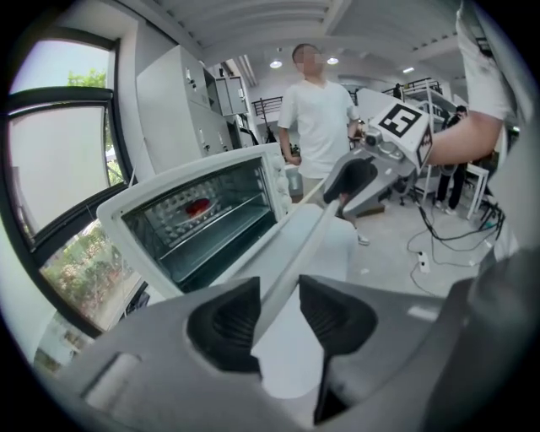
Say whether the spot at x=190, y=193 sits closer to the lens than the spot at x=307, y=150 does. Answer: yes
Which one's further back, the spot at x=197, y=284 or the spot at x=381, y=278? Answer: the spot at x=381, y=278
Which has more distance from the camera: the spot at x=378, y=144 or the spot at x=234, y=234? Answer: the spot at x=234, y=234
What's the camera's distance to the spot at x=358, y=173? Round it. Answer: ~19 cm
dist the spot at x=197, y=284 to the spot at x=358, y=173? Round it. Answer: ~38 cm
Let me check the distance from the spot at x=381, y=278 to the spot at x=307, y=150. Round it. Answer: ~110 cm
